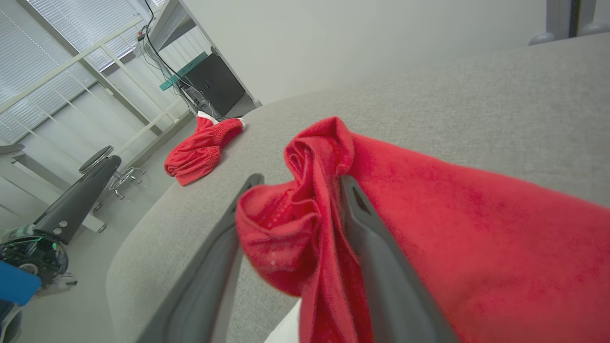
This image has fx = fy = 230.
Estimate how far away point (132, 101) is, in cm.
274.4
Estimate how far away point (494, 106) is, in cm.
18.7
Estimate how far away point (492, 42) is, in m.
0.449
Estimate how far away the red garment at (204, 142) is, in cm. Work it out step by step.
True size: about 13.3 cm
Endpoints: (177, 179), (221, 121)
Size in pixels = sqrt((221 - 177)^2 + (179 - 121)^2) = 73 px
Depth = focal length * true size / size in pixels = 230 * 13.3 / 73 = 41.9 cm
